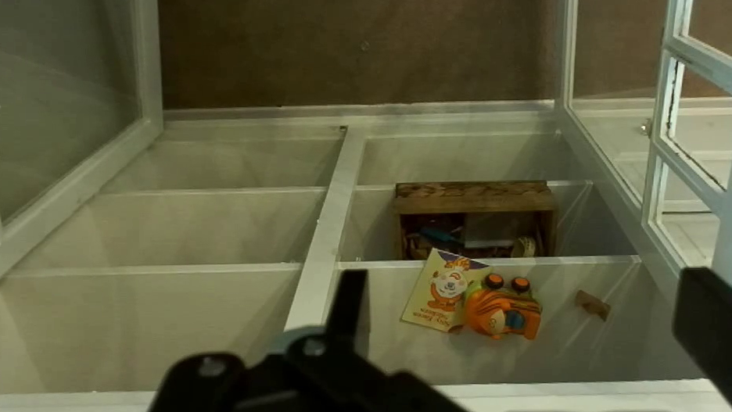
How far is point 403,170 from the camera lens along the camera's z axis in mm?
1377

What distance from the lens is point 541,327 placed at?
90.6cm

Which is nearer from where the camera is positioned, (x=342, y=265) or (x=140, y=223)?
(x=342, y=265)

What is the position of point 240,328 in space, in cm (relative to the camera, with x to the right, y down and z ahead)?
(-19.6, 19.4, 92.3)

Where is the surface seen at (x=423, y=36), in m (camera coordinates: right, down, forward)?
(0.140, -0.408, 1.377)

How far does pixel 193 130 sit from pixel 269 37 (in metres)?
0.294

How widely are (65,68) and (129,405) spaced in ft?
2.388

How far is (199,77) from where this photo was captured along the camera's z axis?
1471 mm

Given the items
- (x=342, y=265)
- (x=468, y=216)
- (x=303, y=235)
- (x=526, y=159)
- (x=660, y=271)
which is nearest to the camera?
(x=660, y=271)

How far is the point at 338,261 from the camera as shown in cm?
88.5

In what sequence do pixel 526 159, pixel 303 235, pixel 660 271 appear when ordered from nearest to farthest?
pixel 660 271 < pixel 303 235 < pixel 526 159

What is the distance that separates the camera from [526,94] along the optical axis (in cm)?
141.6

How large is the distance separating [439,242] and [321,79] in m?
0.621

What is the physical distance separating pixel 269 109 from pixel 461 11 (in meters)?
0.534

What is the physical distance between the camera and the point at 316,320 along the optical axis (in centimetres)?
74.9

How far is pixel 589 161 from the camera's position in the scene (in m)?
1.079

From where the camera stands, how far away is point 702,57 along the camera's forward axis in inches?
24.72

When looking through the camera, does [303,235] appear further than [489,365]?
Yes

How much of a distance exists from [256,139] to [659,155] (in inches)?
37.11

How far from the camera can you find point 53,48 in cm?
104.5

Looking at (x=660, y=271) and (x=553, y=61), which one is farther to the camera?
(x=553, y=61)

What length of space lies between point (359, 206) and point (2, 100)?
58.8cm

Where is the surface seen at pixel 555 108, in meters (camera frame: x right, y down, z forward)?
(0.459, -0.237, 1.353)
